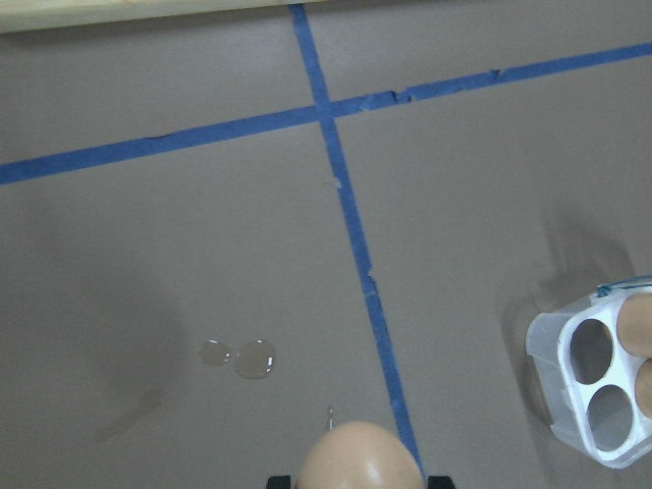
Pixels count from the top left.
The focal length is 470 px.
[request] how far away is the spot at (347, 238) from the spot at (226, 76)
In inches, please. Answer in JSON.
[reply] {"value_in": 4.5}
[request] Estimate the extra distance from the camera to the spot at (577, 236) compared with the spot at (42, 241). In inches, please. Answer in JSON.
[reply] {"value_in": 3.9}
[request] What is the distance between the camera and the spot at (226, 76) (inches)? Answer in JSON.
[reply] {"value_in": 10.5}
